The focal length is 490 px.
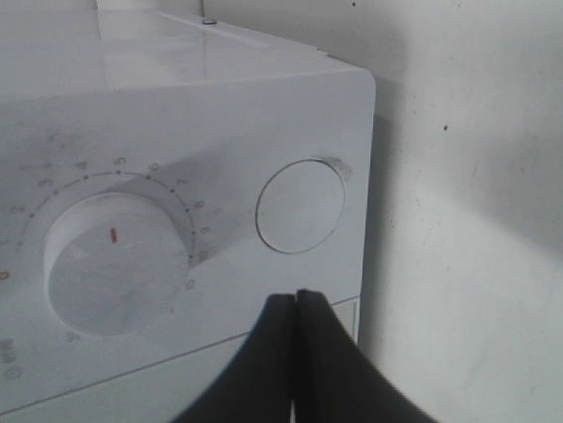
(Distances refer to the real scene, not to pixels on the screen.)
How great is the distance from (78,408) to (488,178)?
0.15 meters

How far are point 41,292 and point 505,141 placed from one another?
143mm

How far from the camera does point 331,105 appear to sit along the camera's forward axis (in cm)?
16.5

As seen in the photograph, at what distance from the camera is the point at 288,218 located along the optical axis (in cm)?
17.4

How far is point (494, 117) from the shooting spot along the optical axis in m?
0.15

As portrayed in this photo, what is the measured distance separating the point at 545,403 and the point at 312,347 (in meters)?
0.10

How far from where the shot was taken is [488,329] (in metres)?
0.17

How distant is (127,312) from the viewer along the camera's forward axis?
0.14 metres

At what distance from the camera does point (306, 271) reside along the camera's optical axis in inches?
7.37

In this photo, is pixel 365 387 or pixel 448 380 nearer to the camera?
pixel 365 387

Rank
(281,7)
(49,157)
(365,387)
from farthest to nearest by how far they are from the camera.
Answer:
(281,7), (49,157), (365,387)

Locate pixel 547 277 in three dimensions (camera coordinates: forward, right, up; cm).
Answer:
(14.1, 7.6, -1.9)

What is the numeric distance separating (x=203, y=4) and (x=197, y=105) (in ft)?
0.86

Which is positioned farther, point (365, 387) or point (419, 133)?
point (419, 133)

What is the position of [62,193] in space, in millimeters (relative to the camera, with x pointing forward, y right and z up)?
(138, -60, 5)

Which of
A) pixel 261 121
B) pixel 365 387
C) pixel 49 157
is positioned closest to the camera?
pixel 365 387

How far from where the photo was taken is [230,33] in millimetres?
263

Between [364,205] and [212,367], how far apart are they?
8.3 cm

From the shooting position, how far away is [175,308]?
6.61 inches

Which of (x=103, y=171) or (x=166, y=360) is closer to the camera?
(x=103, y=171)

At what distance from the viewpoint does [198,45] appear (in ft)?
0.71

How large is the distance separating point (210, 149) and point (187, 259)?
0.03 m

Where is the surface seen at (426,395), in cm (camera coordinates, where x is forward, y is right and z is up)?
(20.3, 5.9, -7.5)
